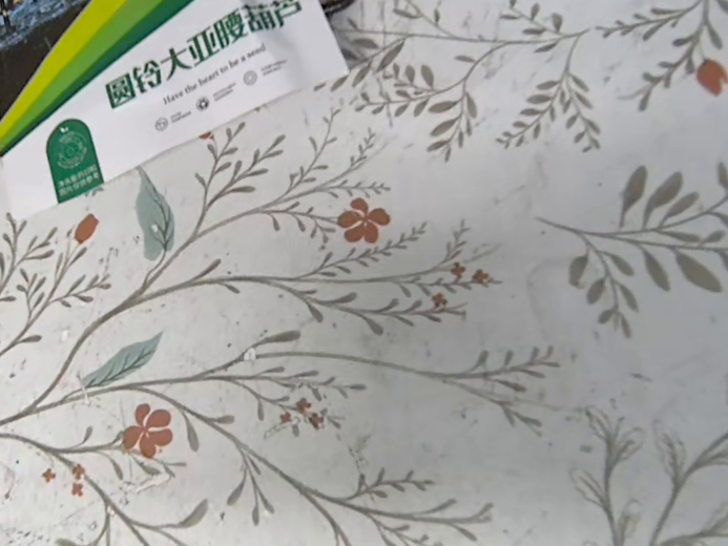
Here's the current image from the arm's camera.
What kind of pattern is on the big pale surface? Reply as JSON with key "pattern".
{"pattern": "floral"}
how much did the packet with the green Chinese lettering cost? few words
can't tell from the photo
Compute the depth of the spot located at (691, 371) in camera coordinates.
Around 20.9 cm.
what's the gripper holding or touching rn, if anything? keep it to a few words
can't tell, no gripper clearly visible
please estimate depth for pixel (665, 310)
Depth: 21.4 cm.
